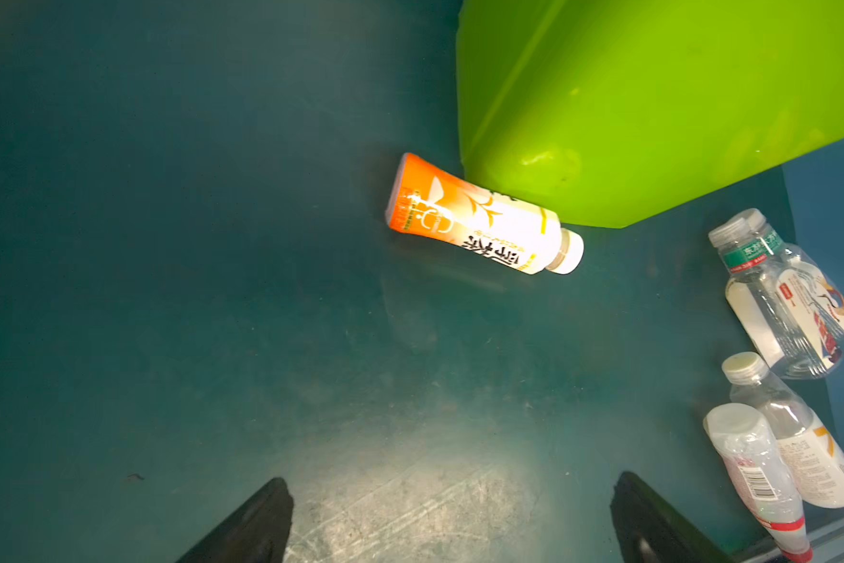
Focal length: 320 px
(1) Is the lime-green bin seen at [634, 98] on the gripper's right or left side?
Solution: right
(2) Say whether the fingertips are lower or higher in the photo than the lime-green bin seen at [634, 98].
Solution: lower
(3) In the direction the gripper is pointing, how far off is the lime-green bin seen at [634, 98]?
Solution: 15.6 cm
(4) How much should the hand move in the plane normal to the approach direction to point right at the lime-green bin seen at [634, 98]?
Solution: right: 11.1 cm; up: 10.1 cm
